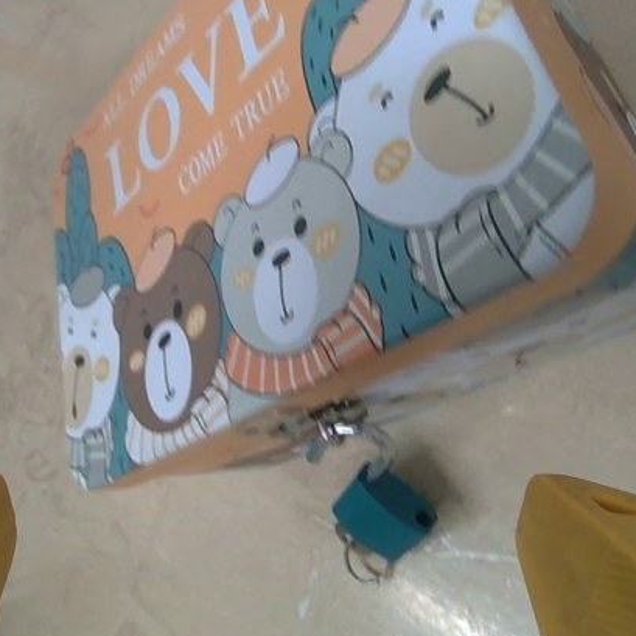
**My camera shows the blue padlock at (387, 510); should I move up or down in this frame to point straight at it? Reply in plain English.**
In the gripper's camera frame, the direction toward the blue padlock at (387, 510) is down.

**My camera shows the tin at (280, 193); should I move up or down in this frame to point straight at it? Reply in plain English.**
In the gripper's camera frame, the direction toward the tin at (280, 193) is up.

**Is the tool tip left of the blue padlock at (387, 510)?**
Yes.

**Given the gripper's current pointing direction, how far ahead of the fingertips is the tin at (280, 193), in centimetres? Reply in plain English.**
In the pointing direction, the distance still to close between the jaws and the tin at (280, 193) is 6.2 centimetres.

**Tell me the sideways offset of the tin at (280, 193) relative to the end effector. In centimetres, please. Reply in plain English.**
The lateral shift required before the jaws line up with the tin at (280, 193) is 0.3 centimetres to the right.

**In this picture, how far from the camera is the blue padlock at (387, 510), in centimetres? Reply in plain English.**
The blue padlock at (387, 510) sits 16.6 centimetres from the camera.

